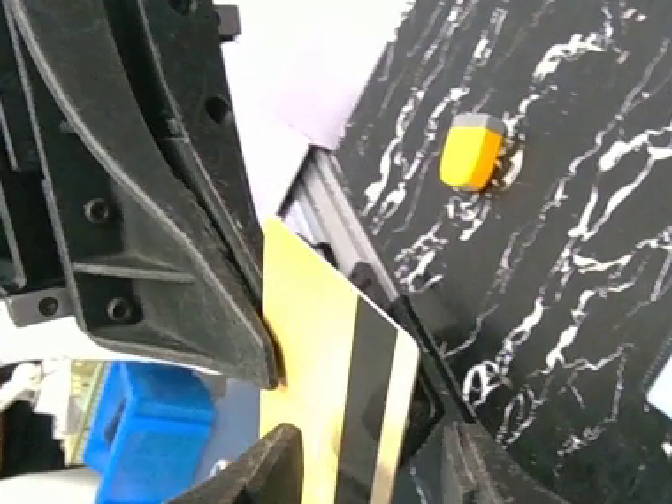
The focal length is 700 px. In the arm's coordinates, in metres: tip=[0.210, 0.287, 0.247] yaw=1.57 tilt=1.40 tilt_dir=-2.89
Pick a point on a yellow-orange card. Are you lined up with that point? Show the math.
Yellow-orange card: pixel (347, 358)
Where the gripper would land if lowered straight down: (372, 433)
Offset right in the image: about 0.010 m (as if seen from straight overhead; perspective puts the point's pixel left of the landing spot)
Offset up in the image: about 0.011 m
Image right, in the arm's axes = (cos(yaw), sin(yaw)) = (cos(1.57), sin(1.57)) = (0.001, 1.000)
Image up, in the arm's axes = (-sin(yaw), cos(yaw)) = (-1.000, 0.001)
Move = offset right * image right + offset up * image up = 0.010 * (0.001, 1.000) + 0.011 * (-1.000, 0.001) = (-0.011, 0.010) m
New position = tip + move = (0.210, 0.287) + (-0.011, 0.010) = (0.199, 0.297) m
Distance to move = sqrt((-0.011)^2 + 0.010^2) = 0.015 m
Lined up (within 0.02 m)? 0.015 < 0.02, so yes
